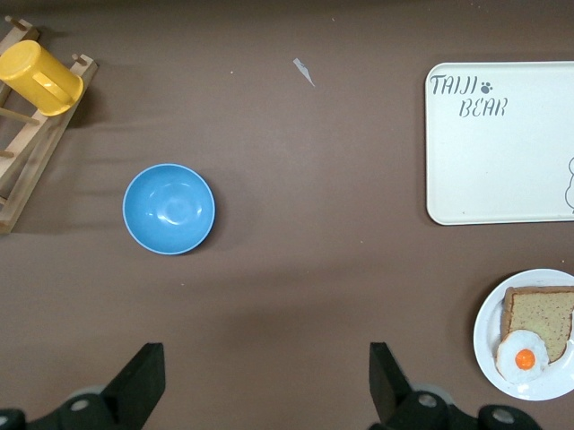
Horizontal move in the image needed to bring the blue bowl seen at (x=168, y=201) to the plate seen at (x=554, y=382): right.
Since the tray seen at (x=500, y=116) won't move, the yellow mug must go to the right in the image to meet it.
If the blue bowl seen at (x=168, y=201) were picked up and set down at the egg, it would have traveled across the image to the right.
The vertical direction in the picture that takes the egg to the blue bowl seen at (x=168, y=201) is up.
